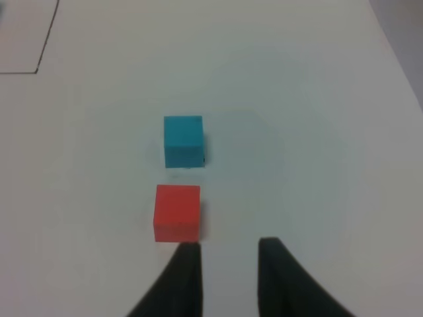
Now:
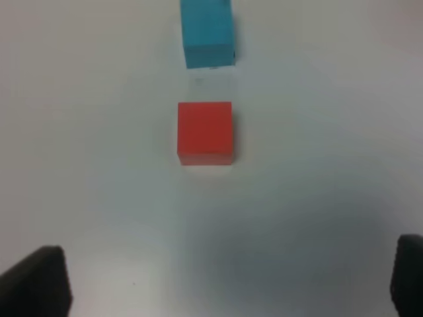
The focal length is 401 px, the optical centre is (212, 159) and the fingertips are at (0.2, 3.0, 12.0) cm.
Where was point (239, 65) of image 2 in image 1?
[208, 167]
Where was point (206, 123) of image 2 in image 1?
[179, 200]
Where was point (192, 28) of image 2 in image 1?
[172, 135]
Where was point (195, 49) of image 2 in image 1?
[174, 150]
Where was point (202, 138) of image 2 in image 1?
[175, 211]
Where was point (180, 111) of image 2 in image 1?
[158, 191]
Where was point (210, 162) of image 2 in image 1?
[180, 237]
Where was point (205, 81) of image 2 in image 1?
[180, 177]
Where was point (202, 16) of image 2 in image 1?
[180, 127]
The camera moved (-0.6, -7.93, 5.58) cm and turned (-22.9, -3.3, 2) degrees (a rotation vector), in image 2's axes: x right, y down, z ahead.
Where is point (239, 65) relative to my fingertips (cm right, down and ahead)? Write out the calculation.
Match in image 1: (208, 167)
Lens distortion: small
With the camera's turn undone = (208, 167) rotated by (22.9, 3.3, -2) degrees = (229, -1)
Parallax in y = -1 − 65 = -66 px
Pixels from centre = -1 − 159 = -160 px
Depth = (focal length × move down − pixels from centre × move ahead) ÷ parallax = (401 × (-7.93) − (-160) × 5.58) ÷ (-66) = (-3179.93 − (-892.8)) ÷ (-66) = -2287.13 ÷ (-66) = 34.7 cm
Right of the camera = (x − centre x) × depth ÷ focal length = (239 − 212) × 34.7 ÷ 401 = 2.3 cm
Down from the camera = (y − centre y) × depth ÷ focal length = (65 − 159) × 34.7 ÷ 401 = -8.1 cm
From the fingertips = (right, down, depth) − fingertips = (2.3, -8.1, 34.7) − (0.2, 3.0, 12.0) = (2.1, -11.1, 22.7) cm
Between the fingers? no
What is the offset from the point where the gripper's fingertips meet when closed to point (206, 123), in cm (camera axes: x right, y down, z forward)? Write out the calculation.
Match in image 1: (179, 200)
Lens distortion: small
With the camera's turn undone = (179, 200) rotated by (22.9, 3.3, -2) degrees = (200, 37)
Parallax in y = 37 − 123 = -86 px
Pixels from centre = 37 − 159 = -122 px
Depth = (focal length × move down − pixels from centre × move ahead) ÷ parallax = (401 × (-7.93) − (-122) × 5.58) ÷ (-86) = (-3179.93 − (-680.76)) ÷ (-86) = -2499.17 ÷ (-86) = 29.1 cm
Right of the camera = (x − centre x) × depth ÷ focal length = (206 − 212) × 29.1 ÷ 401 = -0.4 cm
Down from the camera = (y − centre y) × depth ÷ focal length = (123 − 159) × 29.1 ÷ 401 = -2.6 cm
From the fingertips = (right, down, depth) − fingertips = (-0.4, -2.6, 29.1) − (0.2, 3.0, 12.0) = (-0.6, -5.6, 17.1) cm
Between the fingers? no
